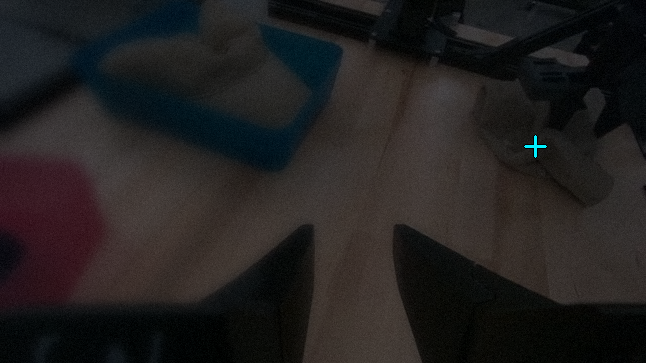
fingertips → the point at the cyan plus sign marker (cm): 36
